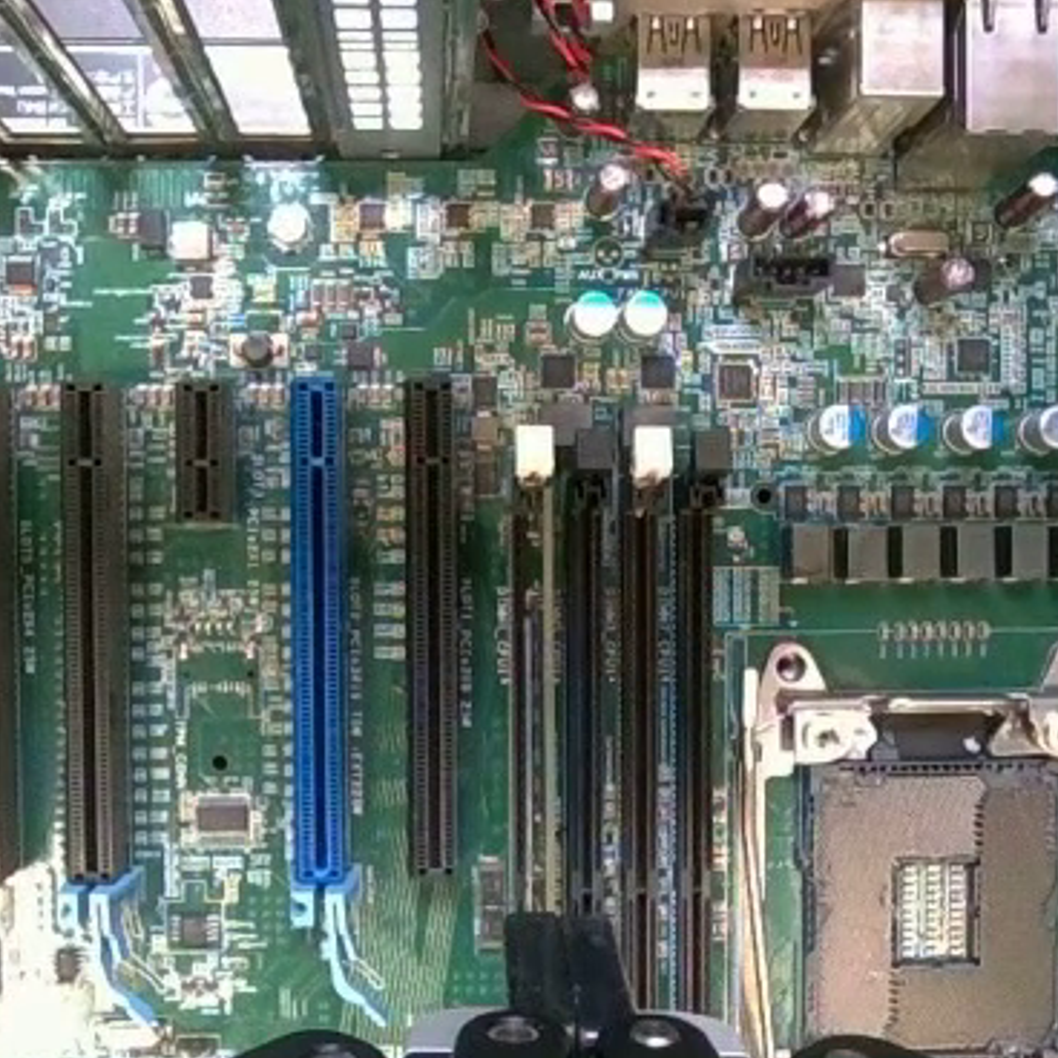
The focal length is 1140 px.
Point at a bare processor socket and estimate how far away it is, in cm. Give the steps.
Pixel: (935, 878)
Endpoints: (810, 908), (1057, 912)
Size in pixels = √((1057 - 810)² + (912 - 908)²) = 247 px
Real size ≈ 4.9 cm
Distance from the camera = focal length × real size / size in pixels = 1140 × 4.9 / 247 = 22.6 cm
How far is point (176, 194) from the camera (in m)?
0.209
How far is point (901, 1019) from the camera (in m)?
0.214
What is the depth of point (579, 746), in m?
0.212
